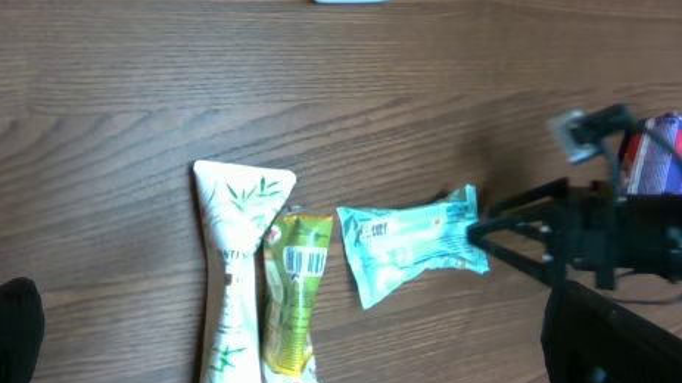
- Approach-axis distance from fingertips to the green packet at x=408, y=240, please.
- 25.9 centimeters
- Could you work out how far sideways the hand must move to line up with the barcode at x=304, y=258?
- 1.4 centimeters right
- Lateral offset direction of the white Pantene tube relative to the TCP: left or right?
- left
- What is the remaining forward travel for the fingers to reach the barcode at x=304, y=258?
- 19.8 centimeters
- I need the approach-axis distance from the fingertips to the white Pantene tube.
- 23.9 centimeters
- Find the left/right offset of the green packet at x=408, y=240 relative to the tips of the gripper.
- 10.7 centimeters right
